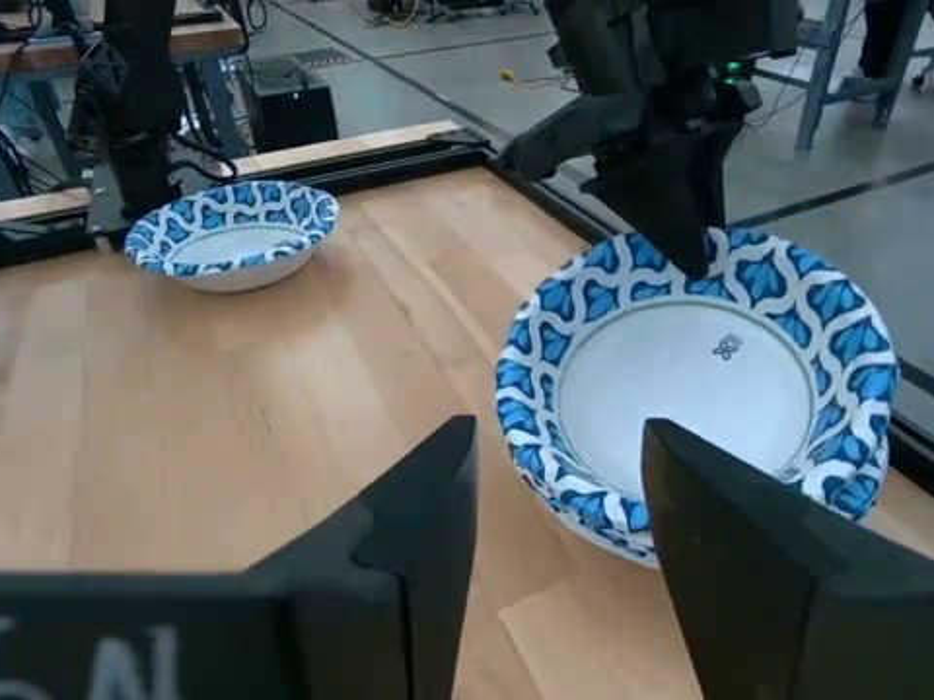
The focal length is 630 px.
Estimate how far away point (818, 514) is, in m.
0.071
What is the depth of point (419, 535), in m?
0.067
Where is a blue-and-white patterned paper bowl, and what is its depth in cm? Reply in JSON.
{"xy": [228, 240], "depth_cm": 61.5}
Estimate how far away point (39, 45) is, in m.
1.475
